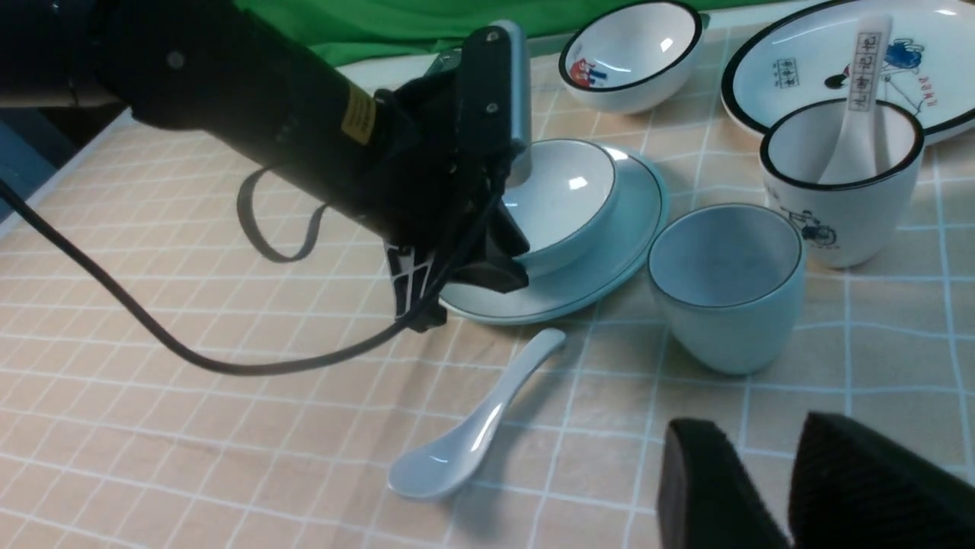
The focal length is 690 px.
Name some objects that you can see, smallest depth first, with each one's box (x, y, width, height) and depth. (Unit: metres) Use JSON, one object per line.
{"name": "white cup", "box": [759, 98, 165, 170], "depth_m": 0.360}
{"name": "white cup", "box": [648, 204, 158, 171], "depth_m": 0.373}
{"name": "white spoon", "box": [388, 329, 178, 172], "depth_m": 0.388}
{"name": "white spoon", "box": [819, 14, 73, 171], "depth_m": 0.392}
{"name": "white plate", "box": [440, 145, 229, 180], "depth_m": 0.468}
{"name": "white bowl", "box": [503, 140, 115, 138], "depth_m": 0.471}
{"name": "white plate", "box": [721, 0, 254, 144], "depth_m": 0.538}
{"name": "white bowl", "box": [558, 1, 146, 113], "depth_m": 0.584}

